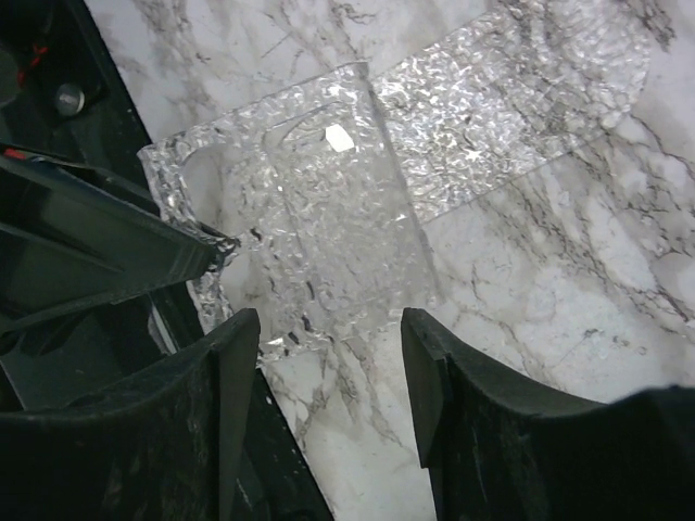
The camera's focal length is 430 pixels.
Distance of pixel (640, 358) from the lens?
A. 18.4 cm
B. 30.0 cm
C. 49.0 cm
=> B
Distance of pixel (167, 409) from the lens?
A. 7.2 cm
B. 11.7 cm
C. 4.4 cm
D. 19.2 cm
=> A
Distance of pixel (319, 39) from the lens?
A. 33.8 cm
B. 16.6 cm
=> A
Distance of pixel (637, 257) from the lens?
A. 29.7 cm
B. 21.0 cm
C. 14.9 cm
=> A
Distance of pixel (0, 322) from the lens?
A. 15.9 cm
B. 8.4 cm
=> A
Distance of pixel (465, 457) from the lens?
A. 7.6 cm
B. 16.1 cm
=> A
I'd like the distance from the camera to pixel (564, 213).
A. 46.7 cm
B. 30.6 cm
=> B
